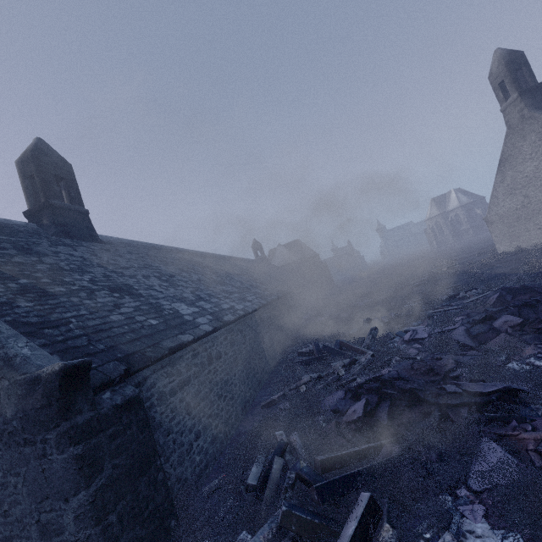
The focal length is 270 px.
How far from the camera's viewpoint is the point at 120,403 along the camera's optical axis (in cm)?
409

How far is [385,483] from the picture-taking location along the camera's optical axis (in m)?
3.53

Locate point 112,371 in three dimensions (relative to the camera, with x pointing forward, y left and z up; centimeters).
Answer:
(441, 258, -163)

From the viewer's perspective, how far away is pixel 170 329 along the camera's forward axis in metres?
6.79

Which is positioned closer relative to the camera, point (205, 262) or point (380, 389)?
point (380, 389)

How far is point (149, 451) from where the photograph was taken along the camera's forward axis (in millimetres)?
4277

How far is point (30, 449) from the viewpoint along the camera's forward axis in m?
3.45

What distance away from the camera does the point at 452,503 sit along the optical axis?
11.0 ft

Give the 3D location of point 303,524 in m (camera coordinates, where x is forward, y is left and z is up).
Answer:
(3.22, -0.39, -3.01)

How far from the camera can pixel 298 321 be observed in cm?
2281

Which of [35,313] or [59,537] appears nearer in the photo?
[59,537]

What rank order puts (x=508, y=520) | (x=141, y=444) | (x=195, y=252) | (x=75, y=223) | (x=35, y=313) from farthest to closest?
(x=195, y=252) → (x=75, y=223) → (x=35, y=313) → (x=141, y=444) → (x=508, y=520)

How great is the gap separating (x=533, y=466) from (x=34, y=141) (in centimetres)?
1783

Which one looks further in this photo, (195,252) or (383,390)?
(195,252)

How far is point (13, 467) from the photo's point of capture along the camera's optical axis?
3535 mm

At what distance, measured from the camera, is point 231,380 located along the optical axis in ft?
27.3

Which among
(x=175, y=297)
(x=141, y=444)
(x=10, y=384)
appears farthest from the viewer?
(x=175, y=297)

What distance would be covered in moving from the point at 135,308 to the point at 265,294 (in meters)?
10.4

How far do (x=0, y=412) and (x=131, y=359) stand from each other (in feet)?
5.67

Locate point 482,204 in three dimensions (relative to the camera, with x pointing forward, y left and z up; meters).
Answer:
(63.25, -49.32, 15.52)

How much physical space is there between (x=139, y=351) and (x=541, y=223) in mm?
25021

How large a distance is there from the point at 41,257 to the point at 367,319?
38.8 ft

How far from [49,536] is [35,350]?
228 centimetres
